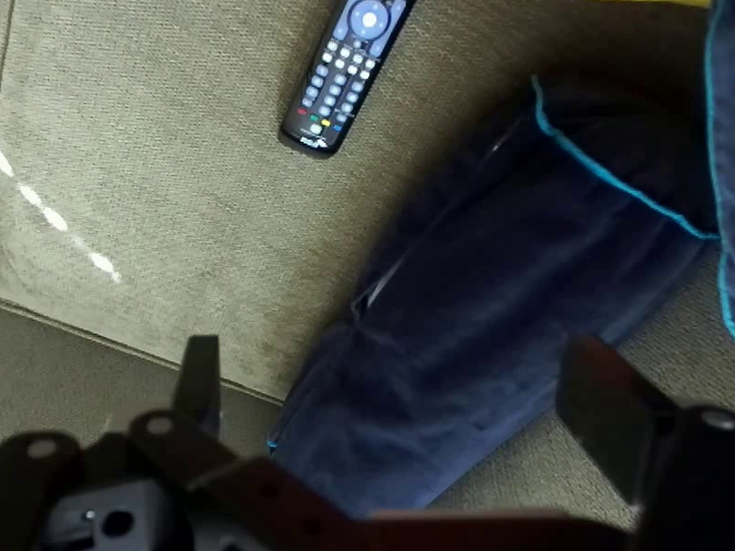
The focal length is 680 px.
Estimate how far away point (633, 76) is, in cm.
48.2
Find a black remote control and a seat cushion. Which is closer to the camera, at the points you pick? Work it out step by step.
Black remote control: at (341, 72), depth ≈ 48.4 cm
Seat cushion: at (161, 229), depth ≈ 60.3 cm
Depths: 48.4 < 60.3
Closer: black remote control
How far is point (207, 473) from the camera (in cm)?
9.7
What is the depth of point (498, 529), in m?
0.094
